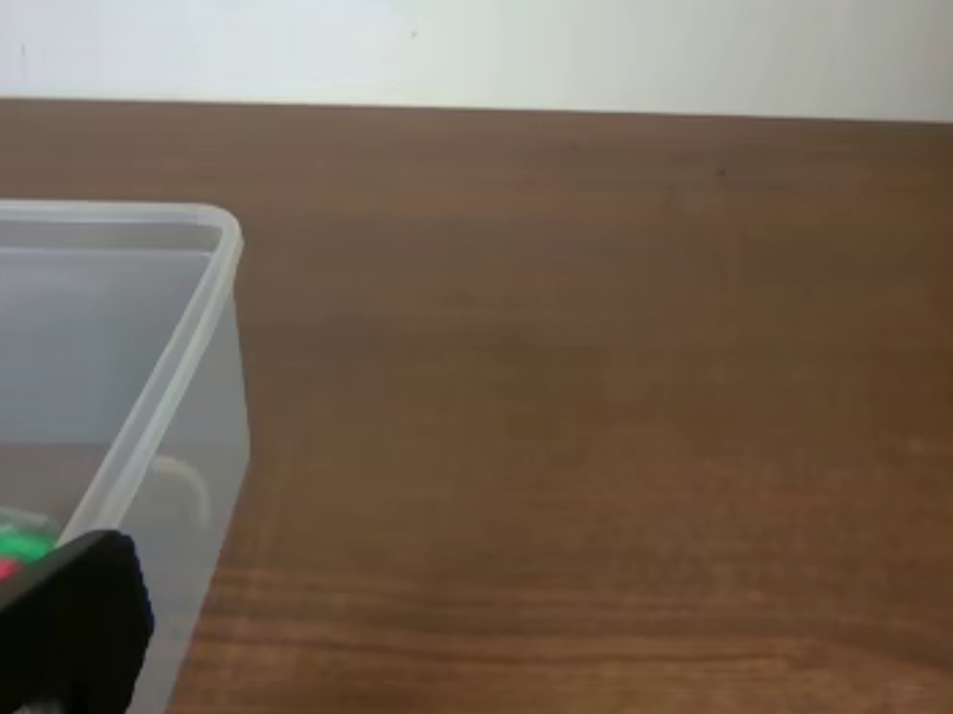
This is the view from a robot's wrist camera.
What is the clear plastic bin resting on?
the wooden surface
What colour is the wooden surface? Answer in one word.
brown
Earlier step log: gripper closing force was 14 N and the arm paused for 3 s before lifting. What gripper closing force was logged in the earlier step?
14 N
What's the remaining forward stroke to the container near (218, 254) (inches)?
Approximately 6.9 inches.
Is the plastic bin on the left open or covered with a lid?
open, no lid
